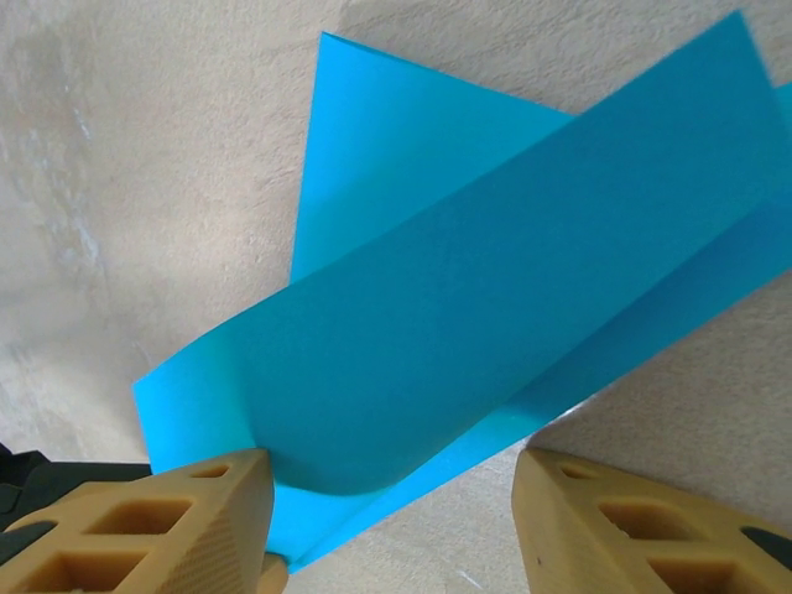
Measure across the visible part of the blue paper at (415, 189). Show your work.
Real span ≈ 7.5 cm
Opposite edges: (326, 37), (549, 418)
Span in the image = sqrt((549 - 326)^2 + (418 - 37)^2) = 441 px
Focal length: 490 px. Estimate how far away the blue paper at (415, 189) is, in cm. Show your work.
Distance from the camera = focal length * real span / span in the image = 490 * 7.5 / 441 = 8.3 cm
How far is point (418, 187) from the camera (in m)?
0.079
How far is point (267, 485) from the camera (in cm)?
9.2
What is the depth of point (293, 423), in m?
0.087
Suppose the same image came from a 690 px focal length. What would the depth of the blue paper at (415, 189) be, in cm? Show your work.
Distance from the camera = focal length * real span / span in the image = 690 * 7.5 / 441 = 11.7 cm
